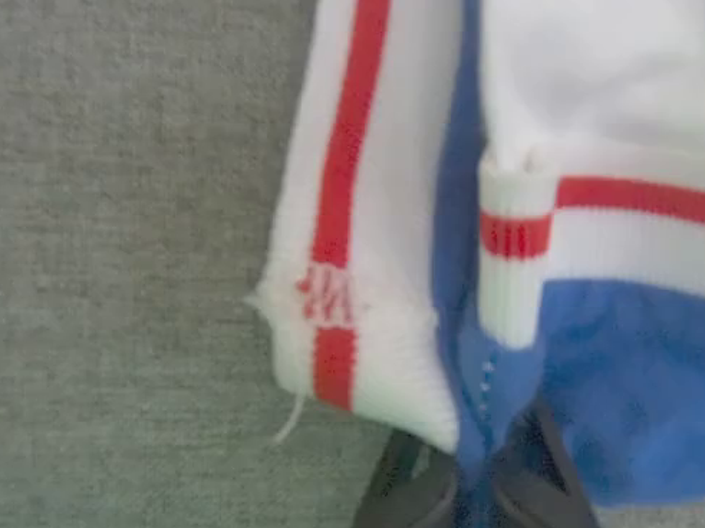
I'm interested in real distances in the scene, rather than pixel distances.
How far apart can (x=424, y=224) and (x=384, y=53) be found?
24 millimetres

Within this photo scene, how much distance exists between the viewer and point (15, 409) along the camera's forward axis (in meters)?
0.10

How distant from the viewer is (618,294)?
9.1 centimetres

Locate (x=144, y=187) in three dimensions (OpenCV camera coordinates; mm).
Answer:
(-29, -11, 106)

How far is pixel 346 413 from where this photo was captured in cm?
10.5

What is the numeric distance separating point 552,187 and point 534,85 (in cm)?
1.4

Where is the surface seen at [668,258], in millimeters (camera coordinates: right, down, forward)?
(41, -1, 88)

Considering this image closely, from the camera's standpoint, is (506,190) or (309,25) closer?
(506,190)

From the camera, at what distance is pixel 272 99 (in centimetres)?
10.8

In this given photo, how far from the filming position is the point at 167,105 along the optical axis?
107 millimetres

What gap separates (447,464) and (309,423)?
0.03 meters

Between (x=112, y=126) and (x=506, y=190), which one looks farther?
(x=112, y=126)

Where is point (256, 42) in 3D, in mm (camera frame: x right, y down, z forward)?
(-14, -32, 108)

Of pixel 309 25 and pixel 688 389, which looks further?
pixel 309 25

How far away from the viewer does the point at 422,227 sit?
0.306 ft

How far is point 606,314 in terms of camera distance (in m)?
0.09

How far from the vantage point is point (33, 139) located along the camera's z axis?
106mm

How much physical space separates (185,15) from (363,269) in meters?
0.05

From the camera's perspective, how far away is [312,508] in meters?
0.10

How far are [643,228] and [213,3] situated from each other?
0.228 feet
